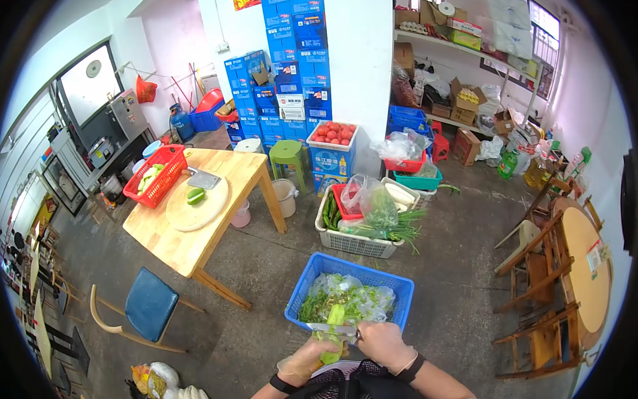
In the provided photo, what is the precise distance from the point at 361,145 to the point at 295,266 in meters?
0.986

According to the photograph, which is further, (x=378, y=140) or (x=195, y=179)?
(x=378, y=140)

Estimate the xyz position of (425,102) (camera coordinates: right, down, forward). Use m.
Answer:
(1.166, -1.069, 1.919)

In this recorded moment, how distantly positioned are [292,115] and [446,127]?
180.2cm

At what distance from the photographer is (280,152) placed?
1.462m

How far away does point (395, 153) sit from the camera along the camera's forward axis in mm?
1277

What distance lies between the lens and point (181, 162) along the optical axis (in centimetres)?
94.2

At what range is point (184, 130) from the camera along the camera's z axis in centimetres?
184.3

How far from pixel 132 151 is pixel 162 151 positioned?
2.859 feet

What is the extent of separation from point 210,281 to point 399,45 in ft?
7.856

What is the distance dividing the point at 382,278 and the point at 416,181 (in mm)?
712

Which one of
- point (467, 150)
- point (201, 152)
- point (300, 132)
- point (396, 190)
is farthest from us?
point (467, 150)

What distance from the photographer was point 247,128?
156.9cm

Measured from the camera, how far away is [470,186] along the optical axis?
1797 millimetres

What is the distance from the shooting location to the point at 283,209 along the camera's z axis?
4.918 feet

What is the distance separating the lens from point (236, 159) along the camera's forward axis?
1043mm

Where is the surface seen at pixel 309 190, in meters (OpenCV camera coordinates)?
(-0.082, -0.076, 1.760)

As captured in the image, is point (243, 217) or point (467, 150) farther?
point (467, 150)

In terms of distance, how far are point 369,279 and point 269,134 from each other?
131.1cm

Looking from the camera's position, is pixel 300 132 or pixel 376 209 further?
pixel 300 132

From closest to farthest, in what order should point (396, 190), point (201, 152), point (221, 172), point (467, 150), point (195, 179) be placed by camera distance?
point (195, 179), point (221, 172), point (201, 152), point (396, 190), point (467, 150)

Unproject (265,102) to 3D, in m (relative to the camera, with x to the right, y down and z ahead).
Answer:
(-0.395, -0.720, 1.416)

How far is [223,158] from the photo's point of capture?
104.8 cm
